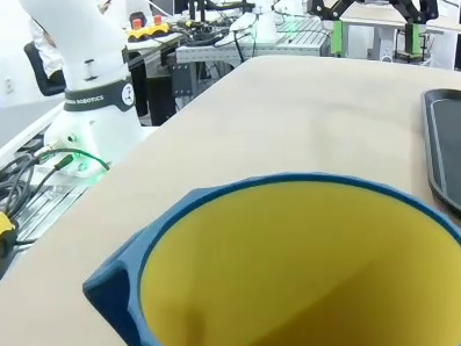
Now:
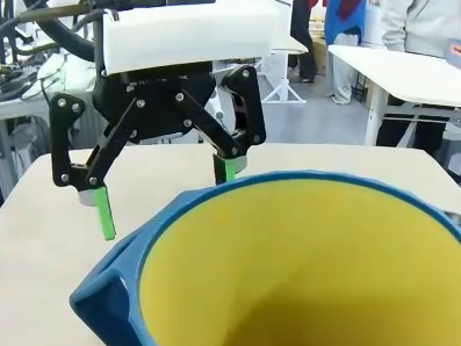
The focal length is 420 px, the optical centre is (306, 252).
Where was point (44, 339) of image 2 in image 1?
[272, 118]
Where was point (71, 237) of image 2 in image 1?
[290, 86]
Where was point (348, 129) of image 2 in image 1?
out of view
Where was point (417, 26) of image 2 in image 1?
out of view
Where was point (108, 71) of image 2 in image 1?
out of view
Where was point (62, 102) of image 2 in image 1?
out of view
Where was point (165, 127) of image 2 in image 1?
out of view
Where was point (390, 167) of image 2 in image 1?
out of view
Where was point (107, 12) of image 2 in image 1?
out of view
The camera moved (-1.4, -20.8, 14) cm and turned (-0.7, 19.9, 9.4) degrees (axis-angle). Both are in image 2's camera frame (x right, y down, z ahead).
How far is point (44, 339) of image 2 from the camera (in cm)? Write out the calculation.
In image 1: (272, 118)
Lens distortion: too large to triangulate
Depth ≈ 28.3 cm
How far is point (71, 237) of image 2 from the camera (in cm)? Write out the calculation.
In image 1: (290, 86)
Lens distortion: too large to triangulate
Depth ≈ 38.4 cm
